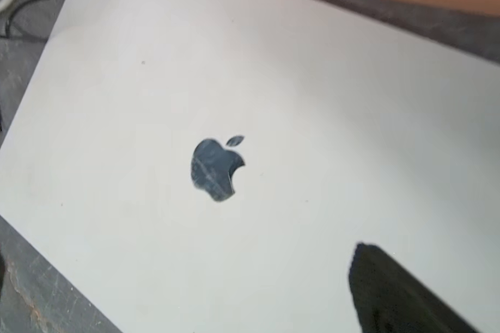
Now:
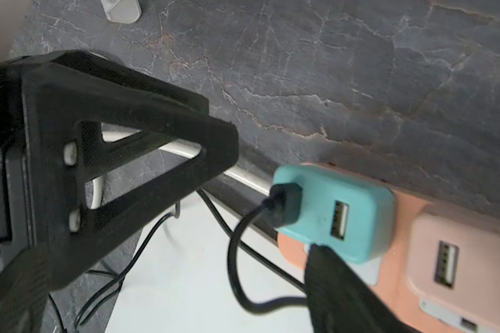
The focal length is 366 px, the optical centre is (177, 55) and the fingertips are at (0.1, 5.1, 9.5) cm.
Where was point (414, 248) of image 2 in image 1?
out of view
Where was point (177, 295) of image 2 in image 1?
[107, 27]
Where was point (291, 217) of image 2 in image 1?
out of view
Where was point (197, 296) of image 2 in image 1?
[128, 20]
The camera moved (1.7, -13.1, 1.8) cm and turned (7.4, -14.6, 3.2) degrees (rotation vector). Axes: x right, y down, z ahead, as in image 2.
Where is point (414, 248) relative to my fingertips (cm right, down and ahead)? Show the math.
Same point in image 1: out of view, so can't triangulate
Depth ≈ 12.1 cm
Right of the camera ≈ 7.8 cm
Down from the camera ≈ 6.0 cm
Offset = (right, down, depth) - fingertips = (7.8, 6.0, 12.1) - (0.1, 5.1, 9.5) = (7.7, 0.9, 2.6) cm
Would the fingertips close on that exact spot? no
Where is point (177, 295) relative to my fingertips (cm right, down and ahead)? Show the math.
Same point in image 1: (107, 27)
Lens distortion: small, but non-square pixels can throw off triangulation
Depth ≈ 23.8 cm
Right of the camera ≈ 0.0 cm
Down from the camera ≈ 14.6 cm
Offset = (right, down, depth) - fingertips = (0.0, 14.6, 23.8) - (0.1, 5.1, 9.5) = (-0.1, 9.5, 14.3) cm
Would the fingertips close on that exact spot? no
